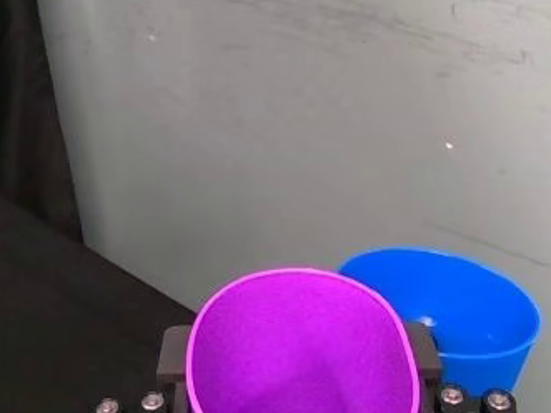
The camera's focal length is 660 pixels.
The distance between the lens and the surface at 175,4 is 77.4 centimeters.
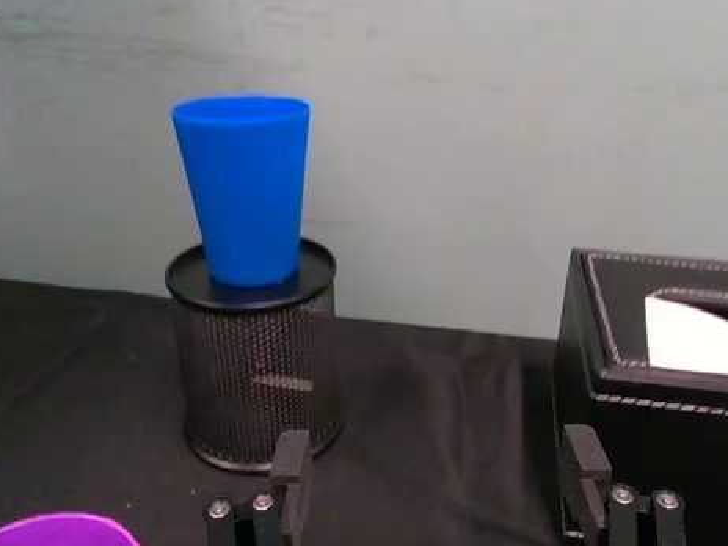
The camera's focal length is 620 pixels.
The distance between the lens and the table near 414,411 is 36.5 centimeters.
